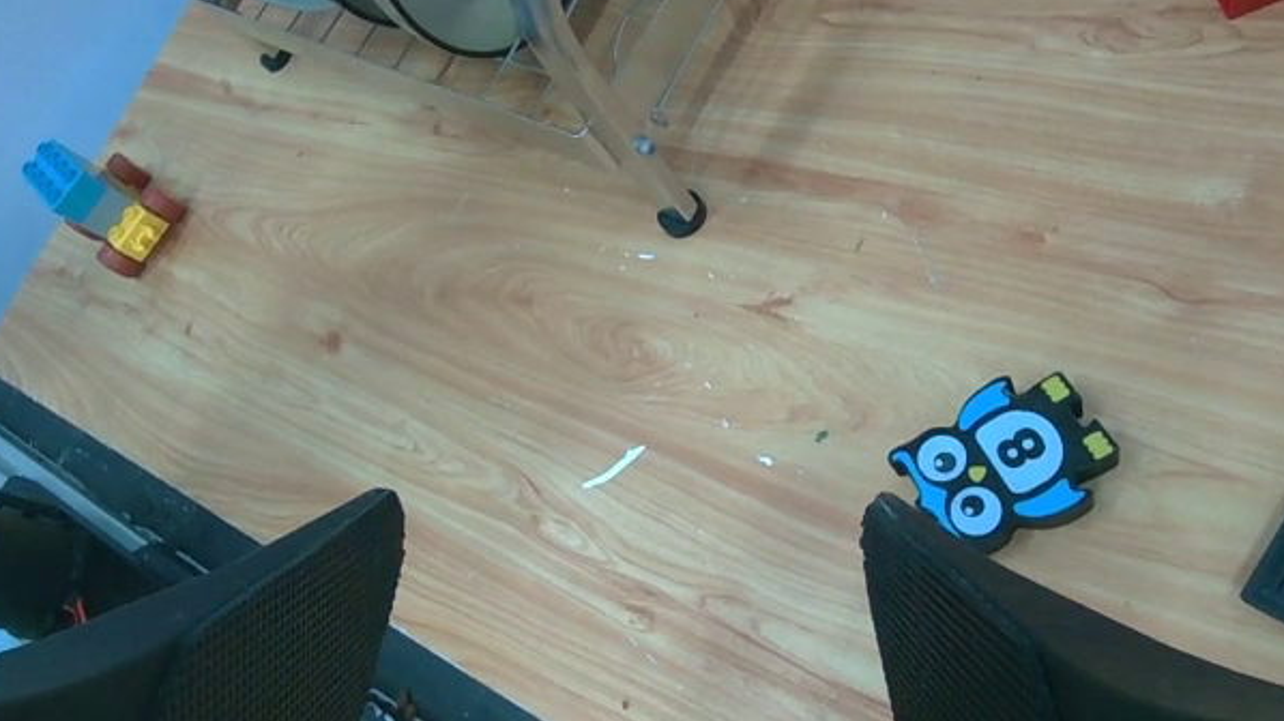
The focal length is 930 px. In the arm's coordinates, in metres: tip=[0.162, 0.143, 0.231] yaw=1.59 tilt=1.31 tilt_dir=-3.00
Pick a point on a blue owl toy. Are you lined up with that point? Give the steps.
Blue owl toy: at (999, 468)
Going straight down, the gripper lands at: (908, 670)
Offset right in the picture ≈ 0.042 m
Offset up in the picture ≈ 0.065 m
Picture right, in the arm's axes = (cos(yaw), sin(yaw)) = (cos(1.59), sin(1.59)) = (-0.019, 1.000)
Picture up, in the arm's axes = (-sin(yaw), cos(yaw)) = (-1.000, -0.019)
Move = offset right × picture right + offset up × picture up = 0.042 × (-0.019, 1.000) + 0.065 × (-1.000, -0.019) = (-0.066, 0.041) m
Target = tip + move = (0.162, 0.143) + (-0.066, 0.041) = (0.096, 0.184) m
Distance to move = √((-0.066)² + 0.041²) = 0.078 m
Lined up (within 0.02 m)? 0.078 ≥ 0.02, so no
